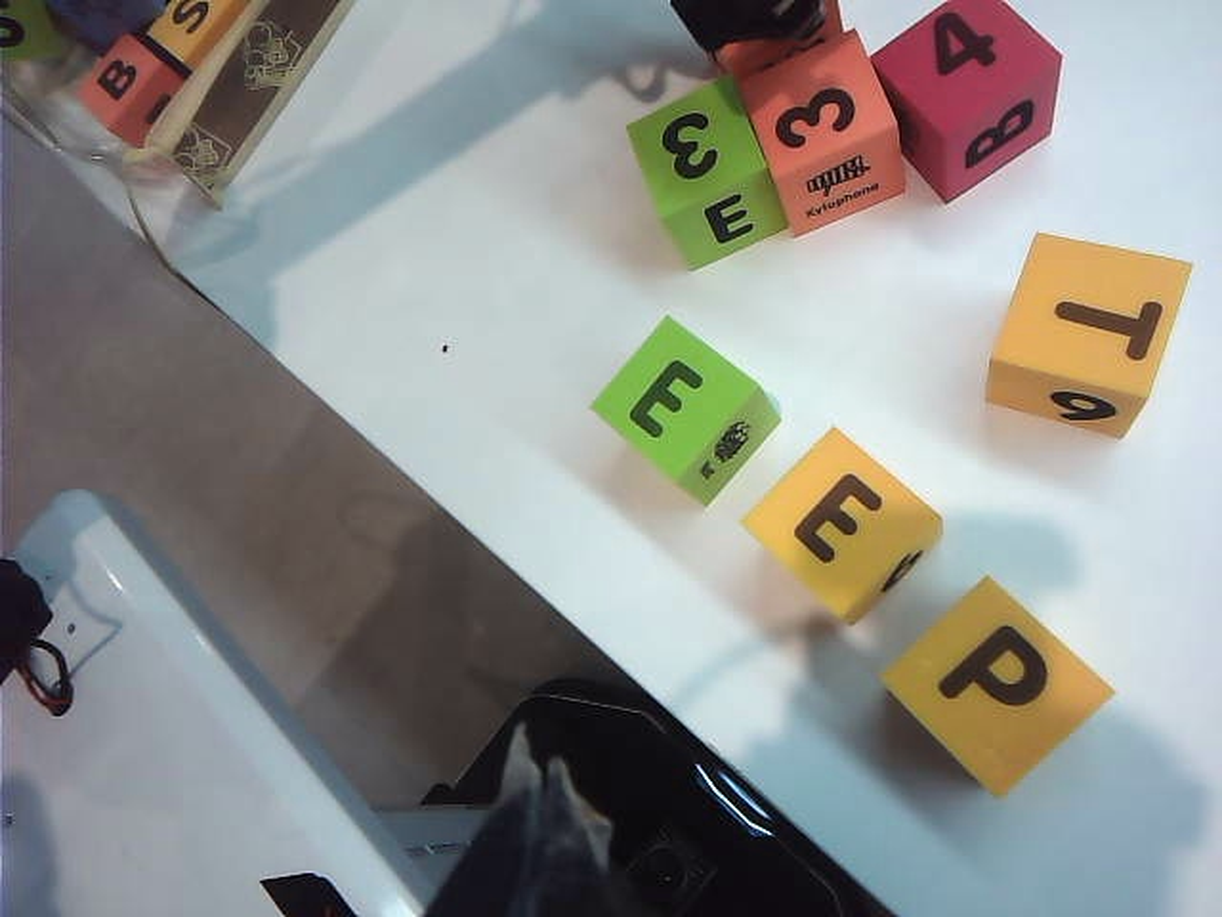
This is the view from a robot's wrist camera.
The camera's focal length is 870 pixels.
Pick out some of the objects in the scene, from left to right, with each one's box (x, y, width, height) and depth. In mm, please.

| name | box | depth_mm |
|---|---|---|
| red letter block | [78, 34, 109, 113] | 516 |
| green letter block | [592, 317, 187, 187] | 340 |
| green letter block | [628, 76, 159, 191] | 363 |
| red letter block | [741, 31, 164, 204] | 349 |
| yellow letter block | [745, 428, 196, 197] | 309 |
| red letter block | [873, 0, 189, 201] | 330 |
| yellow letter block | [882, 577, 231, 220] | 278 |
| yellow letter block | [985, 233, 206, 204] | 295 |

